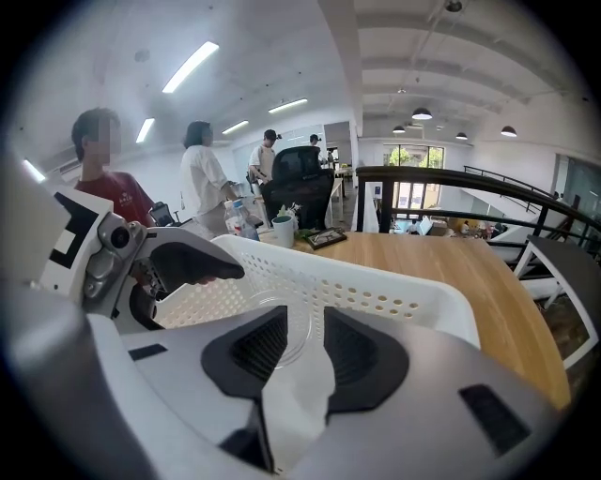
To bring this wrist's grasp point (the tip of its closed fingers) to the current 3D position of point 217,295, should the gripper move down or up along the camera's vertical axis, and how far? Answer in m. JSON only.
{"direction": "down", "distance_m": 0.056}

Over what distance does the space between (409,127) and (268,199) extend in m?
7.252

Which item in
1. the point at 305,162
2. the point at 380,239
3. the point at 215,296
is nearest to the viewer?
the point at 215,296

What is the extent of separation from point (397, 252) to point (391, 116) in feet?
23.297

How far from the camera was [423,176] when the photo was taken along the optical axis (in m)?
0.577

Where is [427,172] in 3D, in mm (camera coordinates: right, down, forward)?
(634, -340, 557)

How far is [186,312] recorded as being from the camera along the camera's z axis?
0.183 m

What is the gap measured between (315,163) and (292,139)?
4.940 meters

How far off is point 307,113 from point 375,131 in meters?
3.109

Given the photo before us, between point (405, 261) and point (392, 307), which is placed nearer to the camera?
point (392, 307)

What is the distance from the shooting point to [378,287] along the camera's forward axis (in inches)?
5.11

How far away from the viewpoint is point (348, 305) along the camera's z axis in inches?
6.26

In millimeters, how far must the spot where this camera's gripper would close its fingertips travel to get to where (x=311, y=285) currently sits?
77

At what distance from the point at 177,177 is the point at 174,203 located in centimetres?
97.9

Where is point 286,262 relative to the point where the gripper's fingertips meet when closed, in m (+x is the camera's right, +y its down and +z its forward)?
(-0.016, -0.020, 0.081)

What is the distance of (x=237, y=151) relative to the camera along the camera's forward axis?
16.819 ft

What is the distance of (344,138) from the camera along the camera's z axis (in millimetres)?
4235

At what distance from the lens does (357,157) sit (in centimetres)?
454.3

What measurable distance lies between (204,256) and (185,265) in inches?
1.32

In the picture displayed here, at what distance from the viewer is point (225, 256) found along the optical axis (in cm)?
14.5

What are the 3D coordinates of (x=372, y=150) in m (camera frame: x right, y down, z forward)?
(3.021, -3.911, 5.413)

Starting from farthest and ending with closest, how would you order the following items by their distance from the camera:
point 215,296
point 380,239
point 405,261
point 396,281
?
point 380,239 → point 405,261 → point 215,296 → point 396,281

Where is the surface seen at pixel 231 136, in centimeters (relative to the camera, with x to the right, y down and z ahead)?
(-299.6, -418.3, 474.0)

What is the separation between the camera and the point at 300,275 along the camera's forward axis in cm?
18.4

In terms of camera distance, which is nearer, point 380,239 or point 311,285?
point 311,285

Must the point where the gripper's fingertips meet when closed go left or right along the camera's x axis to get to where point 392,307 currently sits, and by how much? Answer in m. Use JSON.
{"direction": "right", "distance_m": 0.100}

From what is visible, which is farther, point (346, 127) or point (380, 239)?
point (346, 127)
